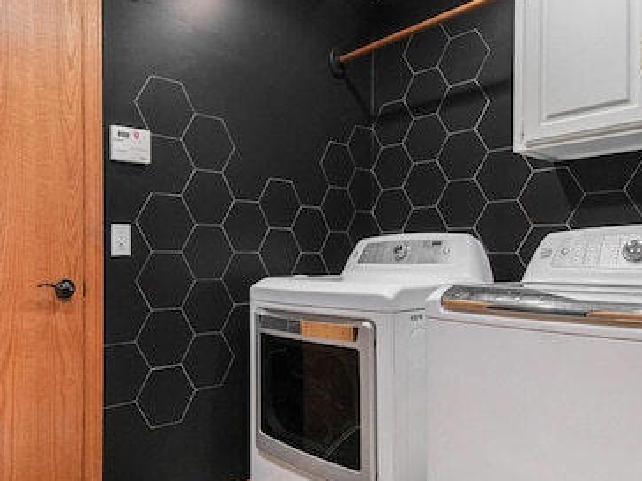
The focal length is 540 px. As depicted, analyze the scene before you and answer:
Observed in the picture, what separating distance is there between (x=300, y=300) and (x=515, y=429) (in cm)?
78

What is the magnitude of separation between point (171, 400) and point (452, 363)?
111 centimetres

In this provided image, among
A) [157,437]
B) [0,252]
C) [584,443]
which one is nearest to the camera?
[584,443]

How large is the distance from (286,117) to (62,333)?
4.40 ft

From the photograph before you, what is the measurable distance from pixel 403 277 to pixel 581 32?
1.00 meters

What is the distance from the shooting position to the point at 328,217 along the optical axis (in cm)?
264

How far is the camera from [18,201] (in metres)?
1.61

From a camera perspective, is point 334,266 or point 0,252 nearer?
point 0,252

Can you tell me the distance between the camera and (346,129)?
273 centimetres

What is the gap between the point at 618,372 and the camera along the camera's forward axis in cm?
114

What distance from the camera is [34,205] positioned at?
1.64 metres

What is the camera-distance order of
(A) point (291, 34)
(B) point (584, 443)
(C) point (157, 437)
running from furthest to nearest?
1. (A) point (291, 34)
2. (C) point (157, 437)
3. (B) point (584, 443)

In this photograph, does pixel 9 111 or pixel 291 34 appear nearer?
pixel 9 111

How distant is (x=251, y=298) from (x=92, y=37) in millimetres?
1082

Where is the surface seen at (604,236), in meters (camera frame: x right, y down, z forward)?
(0.86, -0.01, 1.75)

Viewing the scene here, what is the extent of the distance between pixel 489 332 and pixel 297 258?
1264mm

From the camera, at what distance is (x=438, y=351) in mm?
1437

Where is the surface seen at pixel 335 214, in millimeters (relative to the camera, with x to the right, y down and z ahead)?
(64, -129, 2675)

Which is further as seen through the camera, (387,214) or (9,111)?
(387,214)

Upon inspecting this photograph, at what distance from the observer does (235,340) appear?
2196 millimetres

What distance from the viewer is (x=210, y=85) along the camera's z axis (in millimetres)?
2154

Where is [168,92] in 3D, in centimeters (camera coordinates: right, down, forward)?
(-59, -56, 201)

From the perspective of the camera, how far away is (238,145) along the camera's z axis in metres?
2.25
